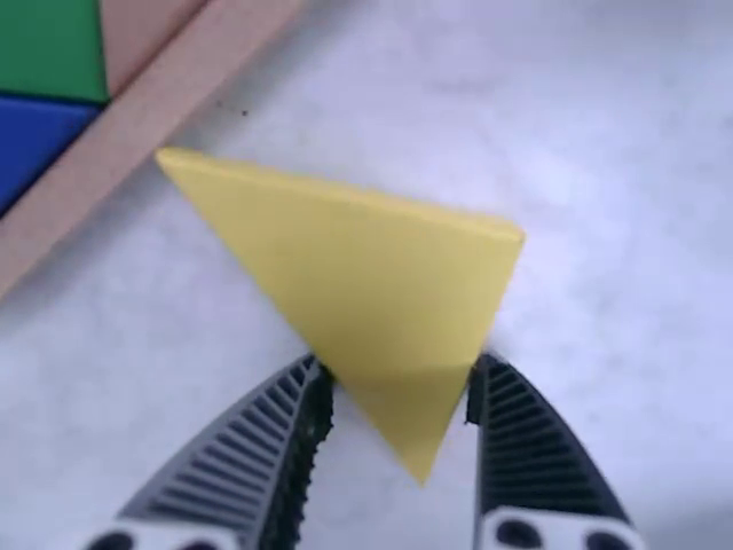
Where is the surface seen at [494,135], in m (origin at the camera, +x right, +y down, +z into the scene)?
(0.025, -0.027, 0.100)

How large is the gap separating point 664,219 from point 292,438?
0.086 meters

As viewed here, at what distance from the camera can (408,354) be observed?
0.120m

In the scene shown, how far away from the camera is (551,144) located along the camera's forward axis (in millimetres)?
101

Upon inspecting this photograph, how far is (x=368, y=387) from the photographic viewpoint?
0.124 meters

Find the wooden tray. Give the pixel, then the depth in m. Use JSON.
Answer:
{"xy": [149, 99], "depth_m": 0.096}

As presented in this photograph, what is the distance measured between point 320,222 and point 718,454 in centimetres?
11.8

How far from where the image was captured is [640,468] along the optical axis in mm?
136

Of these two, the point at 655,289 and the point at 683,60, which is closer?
the point at 683,60

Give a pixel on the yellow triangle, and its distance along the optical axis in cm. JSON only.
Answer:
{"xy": [356, 269], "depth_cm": 11.1}

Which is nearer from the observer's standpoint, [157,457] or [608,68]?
[608,68]

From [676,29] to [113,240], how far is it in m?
0.116

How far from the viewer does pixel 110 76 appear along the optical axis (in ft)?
0.312

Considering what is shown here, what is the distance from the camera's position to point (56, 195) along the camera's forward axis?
103 mm

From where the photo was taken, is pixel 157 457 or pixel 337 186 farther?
pixel 157 457

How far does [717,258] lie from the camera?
0.359 ft

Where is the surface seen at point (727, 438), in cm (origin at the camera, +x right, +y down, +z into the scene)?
(9.1, 4.1, 13.0)

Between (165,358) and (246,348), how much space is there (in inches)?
0.79

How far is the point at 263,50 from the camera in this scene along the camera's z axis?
9.4 centimetres
